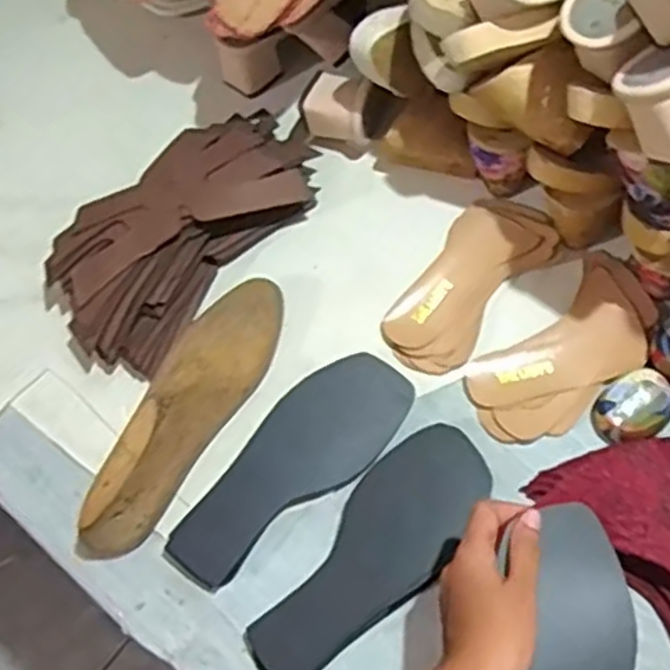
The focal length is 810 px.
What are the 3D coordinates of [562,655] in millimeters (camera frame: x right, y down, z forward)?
(135, 189, 490)

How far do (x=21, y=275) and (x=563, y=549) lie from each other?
505 mm

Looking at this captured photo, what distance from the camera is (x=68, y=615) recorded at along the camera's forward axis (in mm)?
1481

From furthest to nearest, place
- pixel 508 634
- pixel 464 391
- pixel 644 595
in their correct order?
1. pixel 464 391
2. pixel 644 595
3. pixel 508 634

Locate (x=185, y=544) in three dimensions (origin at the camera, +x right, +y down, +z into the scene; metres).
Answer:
(-0.109, 0.153, 0.633)

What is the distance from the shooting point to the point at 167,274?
68.7 cm

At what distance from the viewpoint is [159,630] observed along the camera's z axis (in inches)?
24.49

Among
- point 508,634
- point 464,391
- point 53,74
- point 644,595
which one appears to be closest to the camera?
point 508,634

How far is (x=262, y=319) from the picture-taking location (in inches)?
26.63

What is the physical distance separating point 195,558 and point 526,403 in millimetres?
280

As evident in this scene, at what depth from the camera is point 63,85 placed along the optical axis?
81.2 cm

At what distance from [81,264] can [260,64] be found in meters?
0.271

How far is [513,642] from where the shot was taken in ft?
1.510

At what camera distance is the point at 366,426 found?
64.9cm

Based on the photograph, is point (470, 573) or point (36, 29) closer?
point (470, 573)

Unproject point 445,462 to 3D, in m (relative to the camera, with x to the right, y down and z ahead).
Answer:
(0.087, 0.098, 0.634)

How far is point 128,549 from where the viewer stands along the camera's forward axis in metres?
0.637

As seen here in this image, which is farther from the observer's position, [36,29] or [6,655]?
[6,655]

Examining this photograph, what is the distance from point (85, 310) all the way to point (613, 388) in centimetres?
42.7

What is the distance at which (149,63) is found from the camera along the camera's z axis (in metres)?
0.871

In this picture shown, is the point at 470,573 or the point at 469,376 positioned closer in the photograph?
the point at 470,573

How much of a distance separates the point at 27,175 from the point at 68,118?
0.068 meters

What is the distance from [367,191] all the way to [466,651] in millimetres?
435
